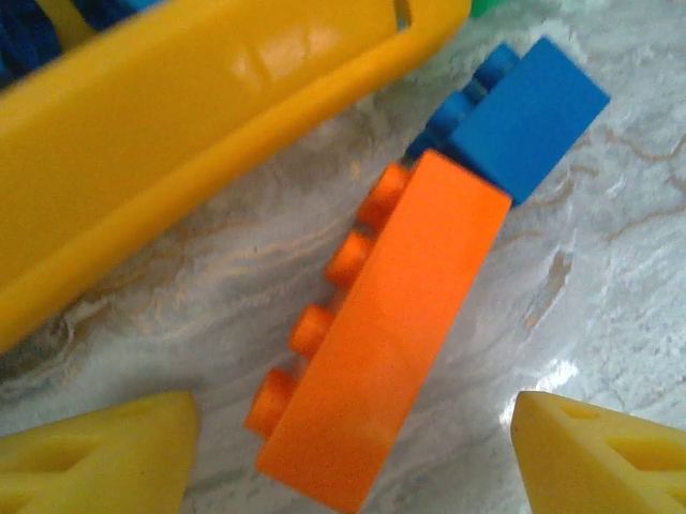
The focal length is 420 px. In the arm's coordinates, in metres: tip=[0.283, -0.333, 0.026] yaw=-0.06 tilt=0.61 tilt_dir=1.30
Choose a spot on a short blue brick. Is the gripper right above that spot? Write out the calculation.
Short blue brick: at (526, 123)
Going straight down, the gripper lands at: (354, 415)
Gap right in the image: about 0.031 m
Gap up in the image: about 0.059 m
Image right, in the arm's axes = (cos(yaw), sin(yaw)) = (cos(-0.06), sin(-0.06)) = (0.998, -0.060)
Image up, in the arm's axes = (-sin(yaw), cos(yaw)) = (0.060, 0.998)
Move = gap right * image right + gap up * image up = 0.031 * (0.998, -0.060) + 0.059 * (0.060, 0.998) = (0.034, 0.057) m
Target = tip + move = (0.283, -0.333) + (0.034, 0.057) = (0.317, -0.276) m
Length of the move = sqrt(0.034^2 + 0.057^2) = 0.066 m
Lined up (within 0.02 m)? 0.066 >= 0.02, so no
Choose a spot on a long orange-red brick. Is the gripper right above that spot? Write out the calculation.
Long orange-red brick: at (391, 333)
Going straight down, the gripper lands at: (354, 415)
Gap right in the image: about 0.004 m
Gap up in the image: about 0.018 m
Image right, in the arm's axes = (cos(yaw), sin(yaw)) = (cos(-0.06), sin(-0.06)) = (0.998, -0.060)
Image up, in the arm's axes = (-sin(yaw), cos(yaw)) = (0.060, 0.998)
Move = gap right * image right + gap up * image up = 0.004 * (0.998, -0.060) + 0.018 * (0.060, 0.998) = (0.005, 0.018) m
Target = tip + move = (0.283, -0.333) + (0.005, 0.018) = (0.288, -0.315) m
Length of the move = sqrt(0.005^2 + 0.018^2) = 0.019 m
Lined up (within 0.02 m)? 0.019 < 0.02, so yes
